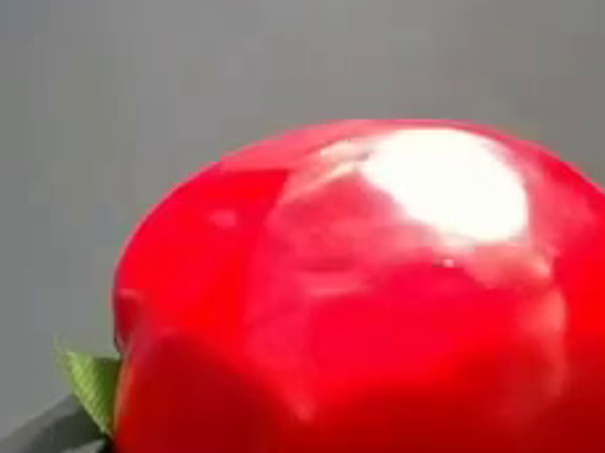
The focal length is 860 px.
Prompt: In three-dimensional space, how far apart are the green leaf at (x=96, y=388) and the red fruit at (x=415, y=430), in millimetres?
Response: ~34 mm

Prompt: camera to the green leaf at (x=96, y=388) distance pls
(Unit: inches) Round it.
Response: ~3 in

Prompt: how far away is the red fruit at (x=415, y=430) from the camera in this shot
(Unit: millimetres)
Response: ~69 mm

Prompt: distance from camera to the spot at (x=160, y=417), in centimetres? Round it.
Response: ~8 cm

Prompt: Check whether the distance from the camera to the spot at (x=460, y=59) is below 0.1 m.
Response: no

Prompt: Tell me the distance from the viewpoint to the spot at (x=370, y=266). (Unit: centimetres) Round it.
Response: ~7 cm

